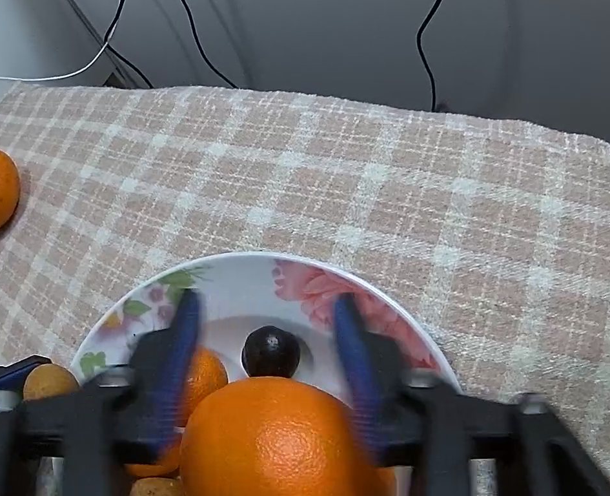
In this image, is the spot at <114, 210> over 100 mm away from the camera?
Yes.
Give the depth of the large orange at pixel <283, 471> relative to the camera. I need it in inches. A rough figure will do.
About 4 in.
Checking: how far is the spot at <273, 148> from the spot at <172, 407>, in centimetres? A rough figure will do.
17 cm
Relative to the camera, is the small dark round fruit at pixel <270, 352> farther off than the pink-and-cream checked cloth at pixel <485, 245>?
No.
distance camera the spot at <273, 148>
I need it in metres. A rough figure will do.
Roughly 0.22 m.
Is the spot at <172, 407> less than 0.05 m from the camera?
No.
